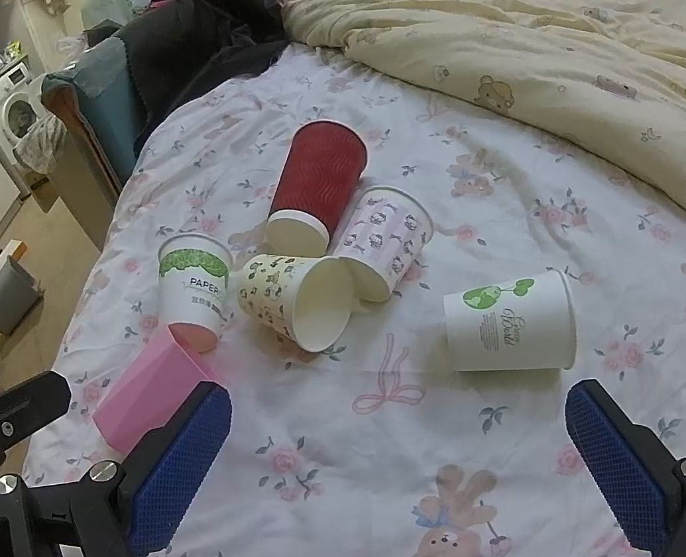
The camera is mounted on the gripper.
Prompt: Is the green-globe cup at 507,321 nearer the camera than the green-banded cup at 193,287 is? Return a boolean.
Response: true

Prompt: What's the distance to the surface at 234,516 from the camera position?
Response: 24.0 centimetres

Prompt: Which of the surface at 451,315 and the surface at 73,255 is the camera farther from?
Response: the surface at 73,255

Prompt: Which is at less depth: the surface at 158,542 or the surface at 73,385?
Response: the surface at 158,542

